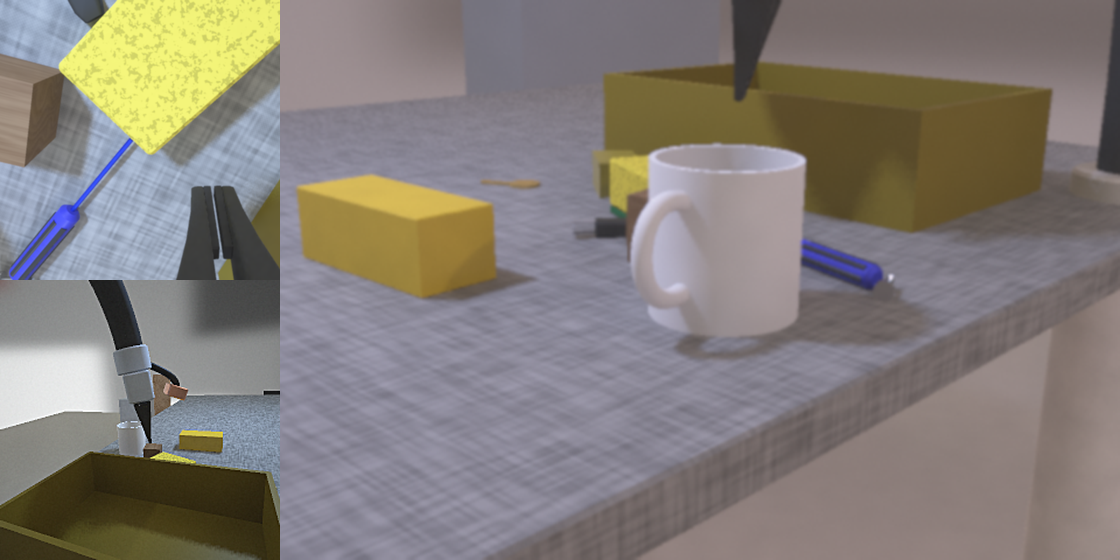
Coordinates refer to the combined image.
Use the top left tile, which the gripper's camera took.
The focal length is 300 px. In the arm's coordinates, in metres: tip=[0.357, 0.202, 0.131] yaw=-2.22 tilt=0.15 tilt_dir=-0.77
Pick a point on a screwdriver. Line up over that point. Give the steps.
Screwdriver: pixel (55, 230)
Where the gripper would land: (194, 116)
Offset right in the image ≈ -0.090 m
Offset up in the image ≈ -0.071 m
Image right, in the arm's axes = (cos(yaw), sin(yaw)) = (cos(-2.22), sin(-2.22)) = (-0.605, -0.797)
Image up, in the arm's axes = (-sin(yaw), cos(yaw)) = (0.797, -0.605)
Move = offset right * image right + offset up * image up = -0.090 * (-0.605, -0.797) + (-0.071) * (0.797, -0.605) = (-0.002, 0.115) m
Target = tip + move = (0.357, 0.202) + (-0.002, 0.115) = (0.355, 0.317) m
Length of the move = sqrt((-0.002)^2 + 0.115^2) = 0.115 m
Lined up before moving (within 0.02 m)? 0.115 >= 0.02, so no
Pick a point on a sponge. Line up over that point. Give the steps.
Sponge: pixel (172, 59)
Where the gripper would land: (194, 116)
Offset right in the image ≈ -0.013 m
Offset up in the image ≈ 0.038 m
Image right, in the arm's axes = (cos(yaw), sin(yaw)) = (cos(-2.22), sin(-2.22)) = (-0.605, -0.797)
Image up, in the arm's axes = (-sin(yaw), cos(yaw)) = (0.797, -0.605)
Move = offset right * image right + offset up * image up = -0.013 * (-0.605, -0.797) + 0.038 * (0.797, -0.605) = (0.038, -0.013) m
Target = tip + move = (0.357, 0.202) + (0.038, -0.013) = (0.395, 0.189) m
Length of the move = sqrt(0.038^2 + (-0.013)^2) = 0.040 m
Lined up before moving (within 0.02 m)? 0.040 >= 0.02, so no
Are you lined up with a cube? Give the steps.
Cube: pixel (22, 108)
Where the gripper would land: (194, 116)
Offset right in the image ≈ -0.080 m
Offset up in the image ≈ 0.018 m
Image right, in the arm's axes = (cos(yaw), sin(yaw)) = (cos(-2.22), sin(-2.22)) = (-0.605, -0.797)
Image up, in the arm's axes = (-sin(yaw), cos(yaw)) = (0.797, -0.605)
Move = offset right * image right + offset up * image up = -0.080 * (-0.605, -0.797) + 0.018 * (0.797, -0.605) = (0.063, 0.053) m
Target = tip + move = (0.357, 0.202) + (0.063, 0.053) = (0.420, 0.255) m
Length of the move = sqrt(0.063^2 + 0.053^2) = 0.082 m
Lined up (within 0.02 m)? 0.082 >= 0.02, so no
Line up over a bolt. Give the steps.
Bolt: pixel (4, 276)
Where the gripper would land: (194, 116)
Offset right in the image ≈ -0.137 m
Offset up in the image ≈ -0.117 m
Image right, in the arm's axes = (cos(yaw), sin(yaw)) = (cos(-2.22), sin(-2.22)) = (-0.605, -0.797)
Image up, in the arm's axes = (-sin(yaw), cos(yaw)) = (0.797, -0.605)
Move = offset right * image right + offset up * image up = -0.137 * (-0.605, -0.797) + (-0.117) * (0.797, -0.605) = (-0.010, 0.180) m
Target = tip + move = (0.357, 0.202) + (-0.010, 0.180) = (0.347, 0.382) m
Length of the move = sqrt((-0.010)^2 + 0.180^2) = 0.180 m
Lined up before moving (within 0.02 m)? 0.180 >= 0.02, so no
